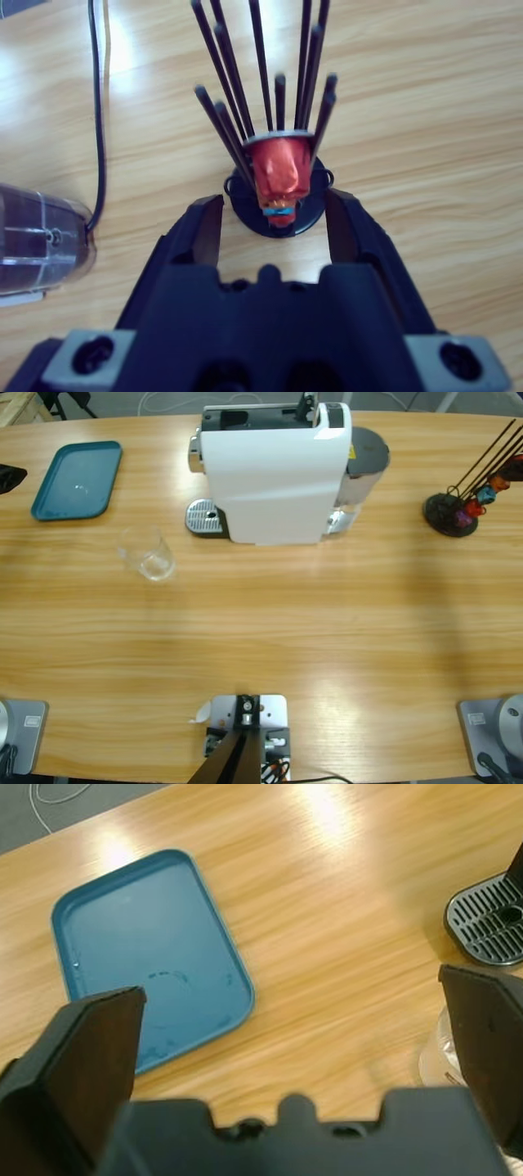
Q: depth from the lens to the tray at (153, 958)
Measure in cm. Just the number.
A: 41.4
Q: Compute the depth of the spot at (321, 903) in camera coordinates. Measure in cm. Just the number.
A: 40.7
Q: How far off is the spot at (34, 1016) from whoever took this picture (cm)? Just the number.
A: 41.1
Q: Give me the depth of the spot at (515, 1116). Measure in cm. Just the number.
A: 7.8
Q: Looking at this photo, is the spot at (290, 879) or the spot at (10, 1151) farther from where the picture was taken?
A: spot at (290, 879)
